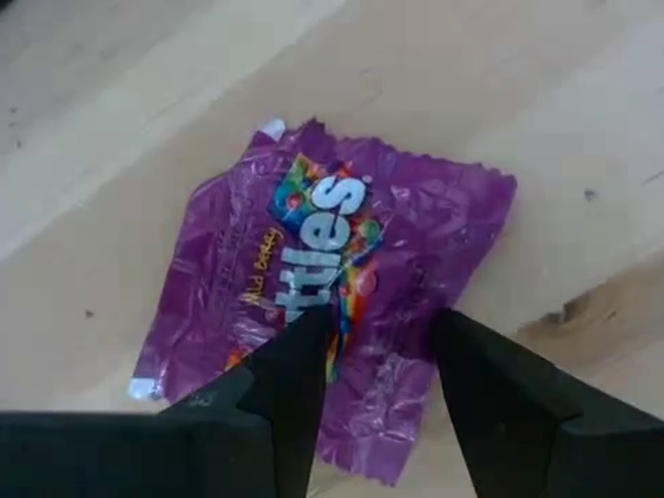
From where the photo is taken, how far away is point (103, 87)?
12.5 centimetres

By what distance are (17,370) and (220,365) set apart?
0.246 ft

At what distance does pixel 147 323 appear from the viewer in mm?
130

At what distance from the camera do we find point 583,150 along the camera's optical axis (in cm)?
10.4

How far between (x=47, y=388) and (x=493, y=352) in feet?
0.437

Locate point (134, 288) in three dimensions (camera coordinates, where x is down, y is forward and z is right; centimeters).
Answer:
(1.1, 13.0, -5.7)

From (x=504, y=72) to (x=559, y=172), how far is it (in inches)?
1.08

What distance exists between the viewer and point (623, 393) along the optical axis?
108 mm

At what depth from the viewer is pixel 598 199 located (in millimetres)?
105

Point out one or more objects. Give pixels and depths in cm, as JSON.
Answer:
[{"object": "purple candy packet", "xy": [311, 263], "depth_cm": 10.7}]

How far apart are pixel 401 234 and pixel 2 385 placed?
134mm

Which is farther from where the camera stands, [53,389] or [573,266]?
[53,389]

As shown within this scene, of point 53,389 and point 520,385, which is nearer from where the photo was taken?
point 520,385

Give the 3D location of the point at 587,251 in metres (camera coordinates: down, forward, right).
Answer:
(0.001, 0.107, 0.062)

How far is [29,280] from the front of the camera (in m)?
0.136

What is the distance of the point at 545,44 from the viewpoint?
0.340ft

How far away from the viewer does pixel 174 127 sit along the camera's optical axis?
12.3 centimetres

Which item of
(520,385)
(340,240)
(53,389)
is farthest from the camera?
(53,389)
